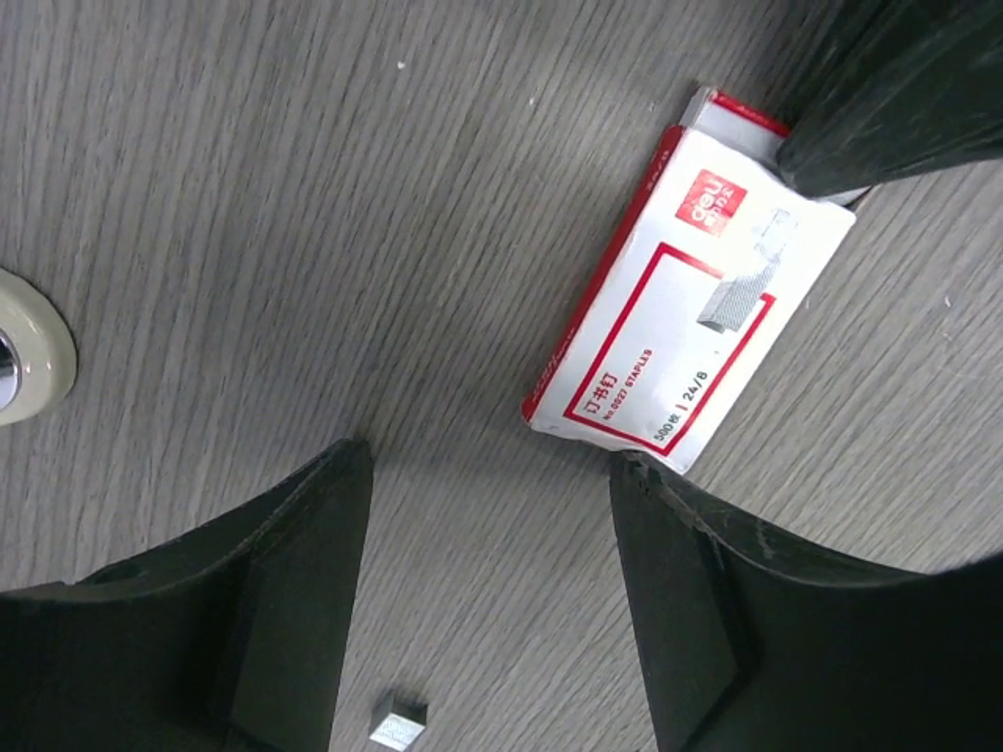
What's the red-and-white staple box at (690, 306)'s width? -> Approximately 3.9 cm.
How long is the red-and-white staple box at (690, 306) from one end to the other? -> Approximately 7.3 cm.
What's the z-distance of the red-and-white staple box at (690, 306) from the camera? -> Approximately 12.3 cm.
